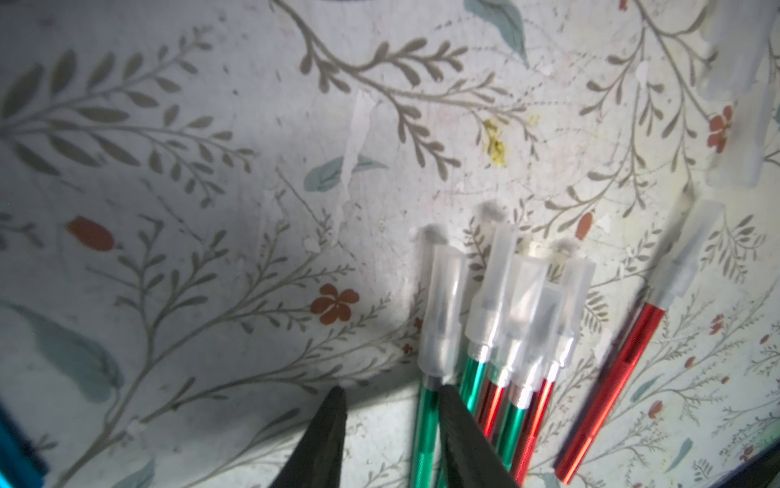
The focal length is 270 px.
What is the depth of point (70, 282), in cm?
6.7
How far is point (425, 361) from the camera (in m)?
0.10
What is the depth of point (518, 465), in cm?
12.3
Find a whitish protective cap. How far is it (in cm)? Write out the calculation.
Location: (443, 329)
Endpoints: (435, 377), (453, 247)
Apparent size = √((453 - 435)² + (377 - 247)²) = 131 px
Real size ≈ 4.5 cm
Depth = focal length · real size / apparent size = 270 · 4.5 / 131 = 9.3 cm
